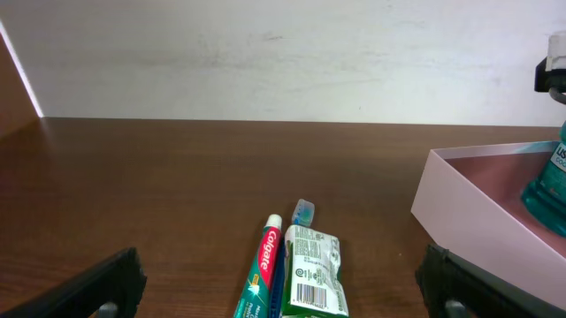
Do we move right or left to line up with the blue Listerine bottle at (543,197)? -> right
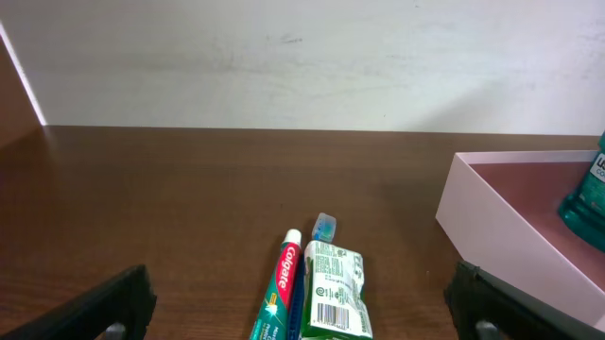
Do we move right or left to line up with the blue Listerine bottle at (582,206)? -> right
